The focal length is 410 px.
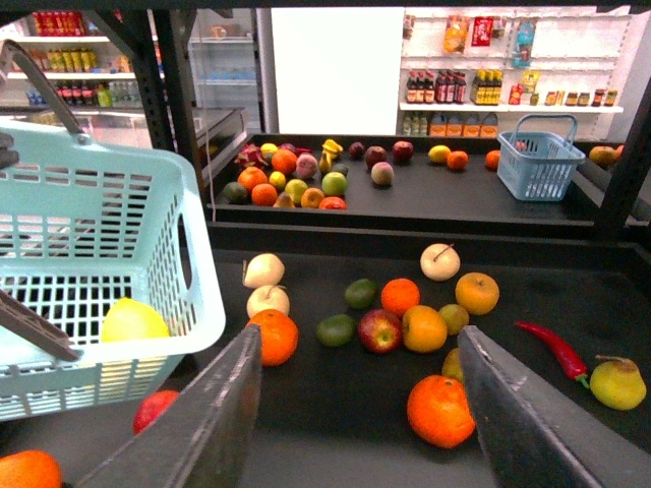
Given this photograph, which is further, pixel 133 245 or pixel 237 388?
pixel 133 245

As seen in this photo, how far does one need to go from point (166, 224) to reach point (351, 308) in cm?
43.8

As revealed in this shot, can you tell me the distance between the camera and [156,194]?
0.505m

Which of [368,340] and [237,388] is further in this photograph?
[368,340]

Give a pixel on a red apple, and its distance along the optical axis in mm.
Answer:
(378, 329), 705 mm

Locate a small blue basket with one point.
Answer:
(539, 164)

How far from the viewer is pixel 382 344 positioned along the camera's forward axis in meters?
0.702

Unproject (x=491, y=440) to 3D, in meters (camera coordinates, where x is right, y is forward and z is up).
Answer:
(0.034, 0.082, -0.039)

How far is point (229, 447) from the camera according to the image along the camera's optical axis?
75 mm

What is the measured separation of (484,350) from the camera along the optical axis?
0.089 metres

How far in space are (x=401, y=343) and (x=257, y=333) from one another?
2.237ft

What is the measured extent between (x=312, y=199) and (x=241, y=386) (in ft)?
3.473

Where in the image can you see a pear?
(617, 382)

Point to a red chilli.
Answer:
(554, 349)

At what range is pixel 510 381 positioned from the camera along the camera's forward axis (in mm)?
77

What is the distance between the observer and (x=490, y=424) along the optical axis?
0.267ft

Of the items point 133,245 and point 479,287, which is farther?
point 479,287

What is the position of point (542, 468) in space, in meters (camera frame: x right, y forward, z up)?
(0.036, 0.066, -0.036)

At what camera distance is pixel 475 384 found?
8.7 centimetres

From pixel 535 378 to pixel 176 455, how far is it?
6.3 cm

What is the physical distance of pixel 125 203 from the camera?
509mm

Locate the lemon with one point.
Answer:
[133,320]
